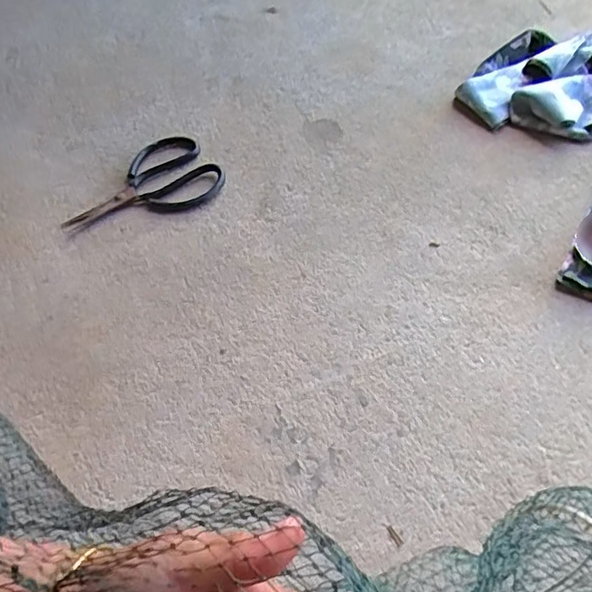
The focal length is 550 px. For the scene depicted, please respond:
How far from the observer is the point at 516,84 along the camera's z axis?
718 mm

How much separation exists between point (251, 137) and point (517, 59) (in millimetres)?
389

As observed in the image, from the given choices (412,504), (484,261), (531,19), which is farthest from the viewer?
(531,19)

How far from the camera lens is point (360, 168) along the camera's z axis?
2.209 feet

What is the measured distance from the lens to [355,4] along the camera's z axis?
891 millimetres

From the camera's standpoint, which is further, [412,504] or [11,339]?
[11,339]

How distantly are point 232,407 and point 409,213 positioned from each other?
302 mm

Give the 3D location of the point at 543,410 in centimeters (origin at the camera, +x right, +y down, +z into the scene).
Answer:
(22.1, 10.2, 48.9)

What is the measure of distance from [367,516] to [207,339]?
21.8 centimetres

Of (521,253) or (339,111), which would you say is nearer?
(521,253)

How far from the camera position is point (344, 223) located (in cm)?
62.0

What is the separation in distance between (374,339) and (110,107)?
0.48m

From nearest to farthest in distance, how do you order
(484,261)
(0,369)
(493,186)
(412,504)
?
(412,504) → (0,369) → (484,261) → (493,186)

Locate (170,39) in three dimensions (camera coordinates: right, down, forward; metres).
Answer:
(-0.194, -0.395, 0.842)

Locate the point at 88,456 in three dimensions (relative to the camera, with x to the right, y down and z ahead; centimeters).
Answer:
(-17.9, 13.8, 47.2)

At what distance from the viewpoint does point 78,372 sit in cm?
51.0

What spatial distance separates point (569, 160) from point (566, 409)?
0.34 meters

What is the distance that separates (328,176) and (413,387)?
11.25 inches

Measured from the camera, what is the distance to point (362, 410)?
493 millimetres

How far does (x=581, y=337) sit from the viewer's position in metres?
0.53

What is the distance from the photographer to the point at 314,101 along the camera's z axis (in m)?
0.74

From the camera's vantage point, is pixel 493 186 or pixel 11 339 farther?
pixel 493 186

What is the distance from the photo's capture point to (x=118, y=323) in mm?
538
